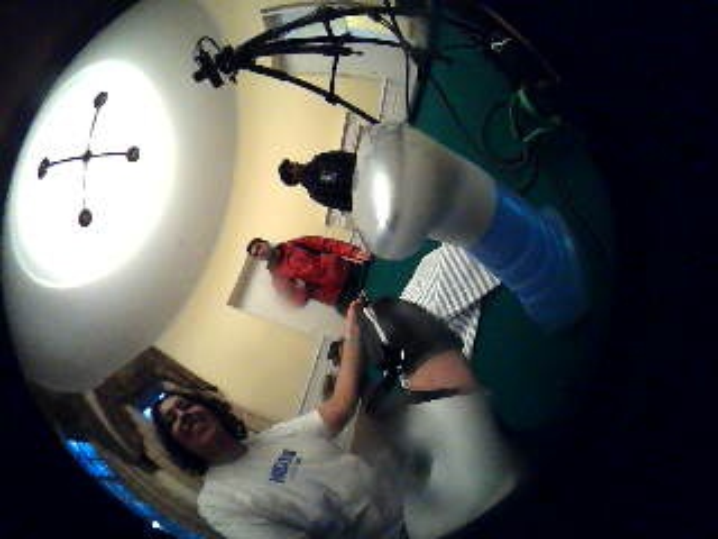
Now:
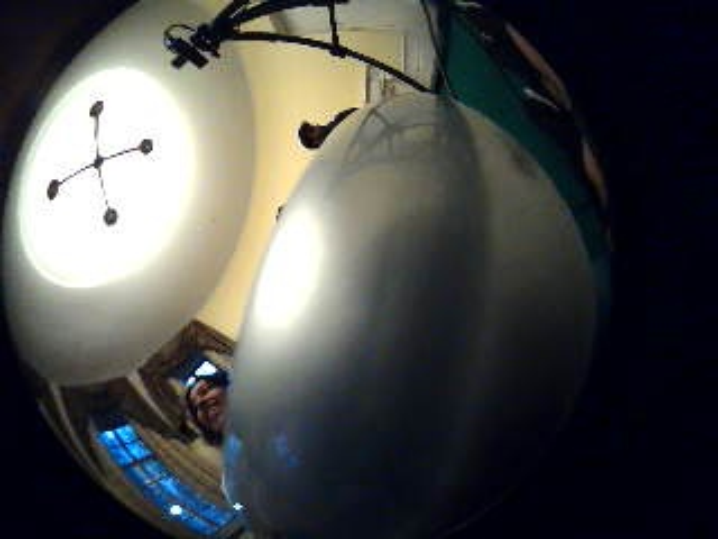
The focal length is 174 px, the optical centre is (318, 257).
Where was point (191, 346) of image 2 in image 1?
[148, 376]
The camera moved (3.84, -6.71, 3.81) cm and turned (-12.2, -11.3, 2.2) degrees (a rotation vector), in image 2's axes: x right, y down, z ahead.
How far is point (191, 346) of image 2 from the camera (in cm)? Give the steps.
In image 1: (148, 376)
Lens distortion: too large to triangulate
Depth by eye ≈ 220.5 cm
